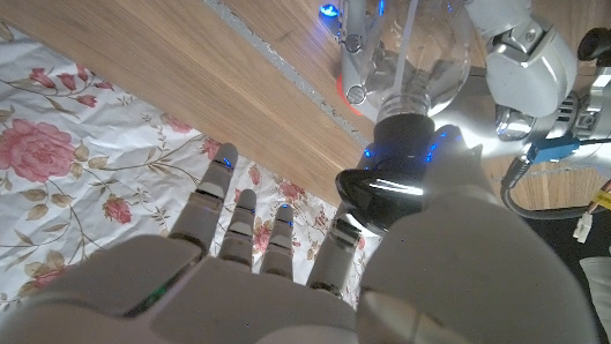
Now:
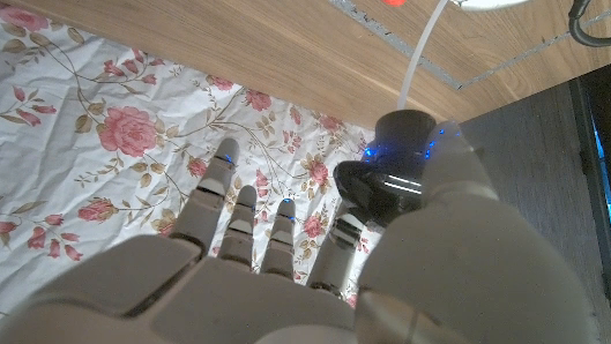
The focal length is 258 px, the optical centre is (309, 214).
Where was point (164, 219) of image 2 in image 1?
[47, 264]
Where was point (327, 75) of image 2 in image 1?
[292, 148]
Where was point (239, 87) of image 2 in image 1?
[198, 133]
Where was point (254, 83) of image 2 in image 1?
[215, 134]
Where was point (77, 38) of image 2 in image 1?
[5, 34]
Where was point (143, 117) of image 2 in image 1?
[63, 138]
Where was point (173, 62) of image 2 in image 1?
[125, 91]
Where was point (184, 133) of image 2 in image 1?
[113, 166]
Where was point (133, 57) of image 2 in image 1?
[75, 72]
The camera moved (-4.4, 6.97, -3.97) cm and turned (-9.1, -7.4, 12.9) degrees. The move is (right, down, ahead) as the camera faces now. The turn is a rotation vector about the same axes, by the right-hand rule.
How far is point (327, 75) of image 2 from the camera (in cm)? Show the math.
Same point in image 1: (292, 148)
Lens distortion: small, but non-square pixels can throw off triangulation
Estimated depth ≈ 55.6 cm
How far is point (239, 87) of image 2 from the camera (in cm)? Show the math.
Same point in image 1: (198, 133)
Lens distortion: small, but non-square pixels can throw off triangulation
Estimated depth ≈ 57.3 cm
